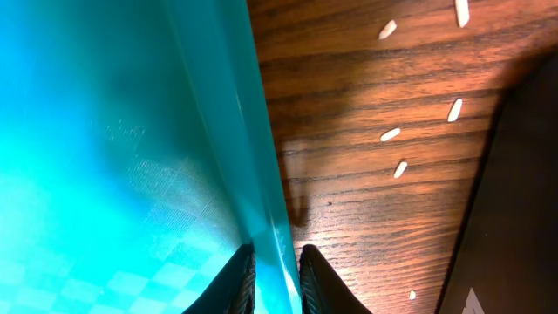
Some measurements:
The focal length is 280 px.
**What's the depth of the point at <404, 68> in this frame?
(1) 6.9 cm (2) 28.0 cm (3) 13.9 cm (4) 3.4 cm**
(1)

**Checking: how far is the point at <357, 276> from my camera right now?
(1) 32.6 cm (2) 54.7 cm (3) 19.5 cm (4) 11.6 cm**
(4)

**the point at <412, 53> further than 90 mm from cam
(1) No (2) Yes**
(1)

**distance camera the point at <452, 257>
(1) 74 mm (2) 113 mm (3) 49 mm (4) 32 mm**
(2)

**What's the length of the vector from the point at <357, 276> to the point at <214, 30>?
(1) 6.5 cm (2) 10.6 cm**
(2)

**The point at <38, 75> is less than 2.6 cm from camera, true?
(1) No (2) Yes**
(1)

